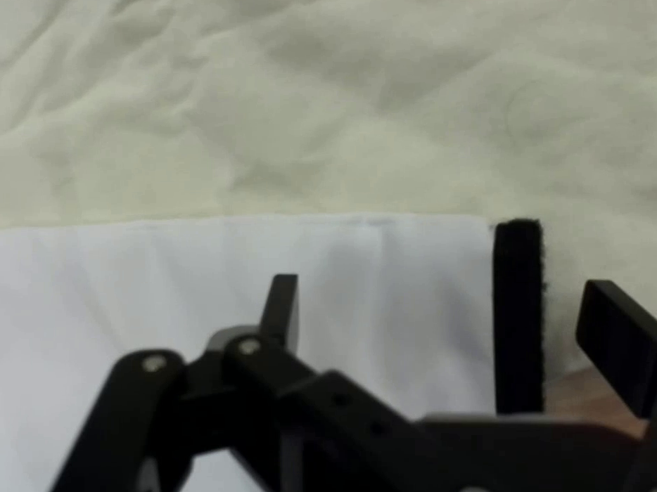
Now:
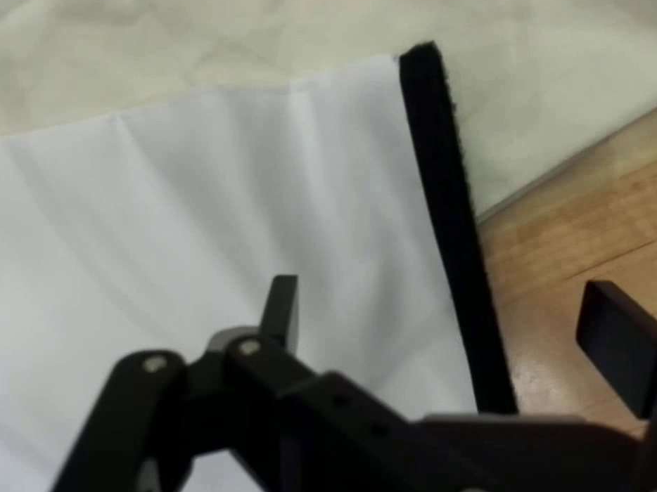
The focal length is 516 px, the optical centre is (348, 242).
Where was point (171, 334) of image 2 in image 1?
hidden
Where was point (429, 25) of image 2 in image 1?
[478, 186]
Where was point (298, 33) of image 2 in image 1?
[340, 172]
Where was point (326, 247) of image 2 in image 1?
hidden
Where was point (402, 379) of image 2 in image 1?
out of view
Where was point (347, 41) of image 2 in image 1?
[390, 189]
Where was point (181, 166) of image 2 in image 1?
[201, 285]
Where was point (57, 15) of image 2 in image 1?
[104, 117]
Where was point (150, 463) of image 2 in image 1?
on the gripper
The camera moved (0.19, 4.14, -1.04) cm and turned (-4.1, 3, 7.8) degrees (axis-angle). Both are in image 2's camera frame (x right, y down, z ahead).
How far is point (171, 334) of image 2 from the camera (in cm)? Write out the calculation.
Match in image 1: hidden, so can't triangulate
Depth ~ 22.1 cm
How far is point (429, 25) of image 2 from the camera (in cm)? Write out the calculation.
Match in image 1: (478, 186)
Lens distortion: small
Without the rotation = (478, 186) rotated by (4.1, -3, -7.8) degrees = (440, 134)
Shift in y = 134 - 25 = 109 px
Pixels from centre = 134 - 242 = -108 px
Depth = (focal length * move down - pixels from centre * move ahead) / shift = (516 * 4.14 - (-108) * (-1.04)) / 109 = (2136.24 - 112.32) / 109 = 2023.92 / 109 = 18.6 cm
